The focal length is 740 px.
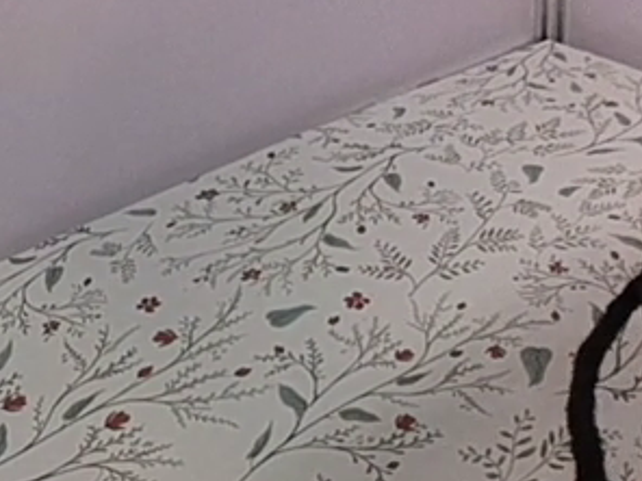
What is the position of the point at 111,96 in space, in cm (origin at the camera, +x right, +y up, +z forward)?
(-16.9, 12.0, 58.4)

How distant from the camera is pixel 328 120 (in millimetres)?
739

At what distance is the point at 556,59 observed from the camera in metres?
0.81

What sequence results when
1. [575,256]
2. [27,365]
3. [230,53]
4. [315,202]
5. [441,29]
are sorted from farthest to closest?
[441,29] > [230,53] > [315,202] > [575,256] > [27,365]

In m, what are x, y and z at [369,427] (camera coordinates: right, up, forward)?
(0.028, -0.101, 0.393)

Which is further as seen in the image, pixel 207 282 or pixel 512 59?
pixel 512 59

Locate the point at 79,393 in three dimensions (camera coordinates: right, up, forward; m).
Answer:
(-0.147, -0.094, 0.430)

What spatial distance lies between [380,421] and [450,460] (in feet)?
0.15

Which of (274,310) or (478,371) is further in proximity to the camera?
(274,310)

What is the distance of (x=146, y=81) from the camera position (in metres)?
0.60

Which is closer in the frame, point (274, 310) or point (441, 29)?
point (274, 310)

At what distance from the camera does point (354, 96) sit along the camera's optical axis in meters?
0.74

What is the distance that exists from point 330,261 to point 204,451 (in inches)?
7.15

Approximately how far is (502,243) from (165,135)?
0.30 metres

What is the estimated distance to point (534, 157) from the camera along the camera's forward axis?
2.042 ft

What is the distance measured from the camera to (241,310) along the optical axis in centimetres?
48.3

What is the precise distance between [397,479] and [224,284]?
0.673 ft

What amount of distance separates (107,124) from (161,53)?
7.6cm

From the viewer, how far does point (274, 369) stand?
43.7cm

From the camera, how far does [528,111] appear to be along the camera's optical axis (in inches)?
27.45

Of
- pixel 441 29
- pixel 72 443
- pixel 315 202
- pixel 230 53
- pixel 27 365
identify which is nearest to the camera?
pixel 72 443

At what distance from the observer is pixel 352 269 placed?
0.51 m

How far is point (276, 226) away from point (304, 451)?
223 millimetres
